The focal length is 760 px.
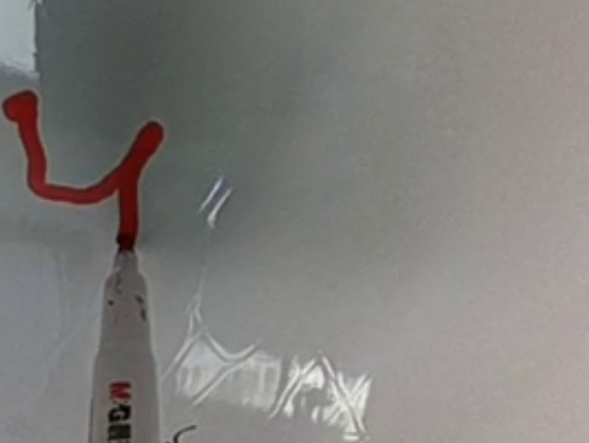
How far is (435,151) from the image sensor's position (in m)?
0.153

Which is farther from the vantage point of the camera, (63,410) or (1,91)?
(63,410)

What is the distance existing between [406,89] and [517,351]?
0.078 meters

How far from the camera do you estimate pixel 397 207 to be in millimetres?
158

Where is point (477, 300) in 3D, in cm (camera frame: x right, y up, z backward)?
(4.3, -1.9, -17.4)

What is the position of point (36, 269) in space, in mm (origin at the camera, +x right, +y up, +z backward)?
(-54, -11, -154)

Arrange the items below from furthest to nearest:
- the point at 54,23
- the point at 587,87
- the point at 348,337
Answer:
the point at 348,337 → the point at 587,87 → the point at 54,23

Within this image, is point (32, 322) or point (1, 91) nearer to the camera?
point (1, 91)

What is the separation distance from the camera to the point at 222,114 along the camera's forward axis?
0.465 feet

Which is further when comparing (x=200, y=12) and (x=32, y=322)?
(x=32, y=322)

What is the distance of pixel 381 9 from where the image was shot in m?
0.136

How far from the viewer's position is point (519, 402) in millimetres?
195

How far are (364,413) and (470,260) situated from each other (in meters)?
0.048

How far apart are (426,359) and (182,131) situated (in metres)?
0.083

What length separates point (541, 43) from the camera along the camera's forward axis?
0.474ft

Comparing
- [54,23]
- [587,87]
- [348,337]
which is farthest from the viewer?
[348,337]

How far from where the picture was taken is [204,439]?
0.184 m

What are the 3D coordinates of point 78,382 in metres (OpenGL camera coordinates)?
(-0.049, -0.038, -0.170)

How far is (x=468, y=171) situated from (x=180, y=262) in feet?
0.205

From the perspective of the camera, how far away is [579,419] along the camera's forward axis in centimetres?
20.5

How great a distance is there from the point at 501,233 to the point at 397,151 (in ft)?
0.111

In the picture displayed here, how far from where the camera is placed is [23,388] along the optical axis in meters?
0.169

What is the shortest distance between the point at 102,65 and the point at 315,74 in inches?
1.56
